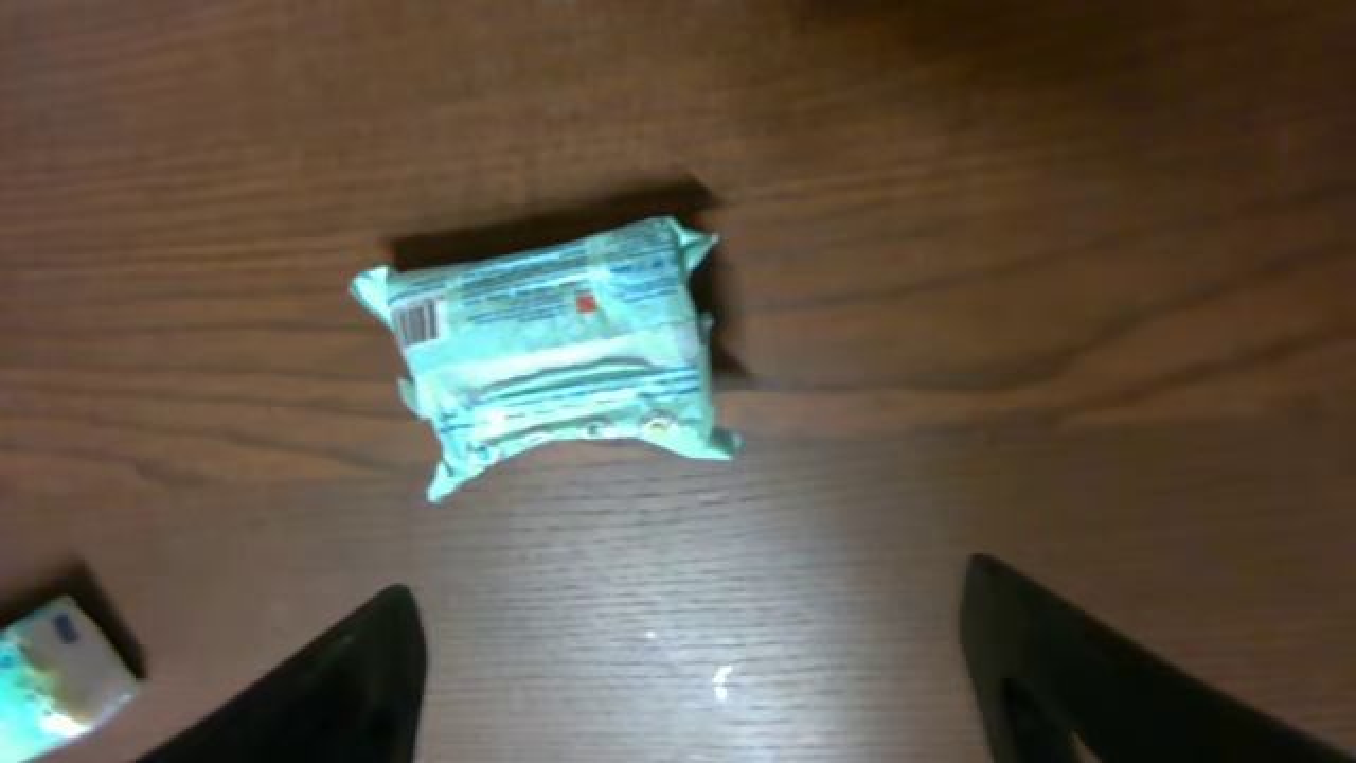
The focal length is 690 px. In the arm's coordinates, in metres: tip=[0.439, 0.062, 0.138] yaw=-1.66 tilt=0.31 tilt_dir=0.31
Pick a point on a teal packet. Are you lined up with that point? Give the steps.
Teal packet: at (554, 338)
Going straight down, the gripper lands at: (721, 439)
Error right in the image ≈ -0.050 m
Error up in the image ≈ 0.031 m
Image right, in the arm's axes = (cos(yaw), sin(yaw)) = (cos(-1.66), sin(-1.66)) = (-0.089, -0.996)
Image up, in the arm's axes = (-sin(yaw), cos(yaw)) = (0.996, -0.089)
Move = error right × image right + error up × image up = -0.050 × (-0.089, -0.996) + 0.031 × (0.996, -0.089) = (0.035, 0.047) m
Target = tip + move = (0.439, 0.062) + (0.035, 0.047) = (0.474, 0.109) m
Length of the move = √(0.035² + 0.047²) = 0.059 m
Lined up (within 0.02 m)? 0.059 ≥ 0.02, so no
